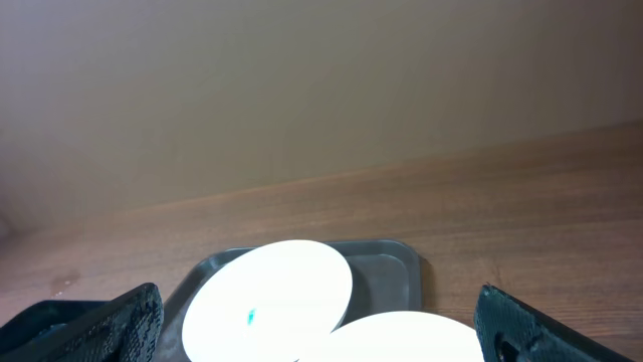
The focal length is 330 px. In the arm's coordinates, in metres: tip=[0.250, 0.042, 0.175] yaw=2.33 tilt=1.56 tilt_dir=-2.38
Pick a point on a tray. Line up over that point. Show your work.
Tray: pixel (396, 266)
Where the gripper would land: below the image
Error right in the image ≈ 0.038 m
Error up in the image ≈ 0.217 m
Image right, in the arm's axes = (cos(yaw), sin(yaw)) = (cos(2.33), sin(2.33)) = (-0.688, 0.725)
Image up, in the arm's axes = (-sin(yaw), cos(yaw)) = (-0.725, -0.688)
Move = error right * image right + error up * image up = 0.038 * (-0.688, 0.725) + 0.217 * (-0.725, -0.688) = (-0.183, -0.122) m
New position = tip + move = (0.250, 0.042) + (-0.183, -0.122) = (0.067, -0.080) m
Distance to move = sqrt((-0.183)^2 + (-0.122)^2) = 0.220 m
Already lined up (within 0.02 m)? 0.220 >= 0.02, so no
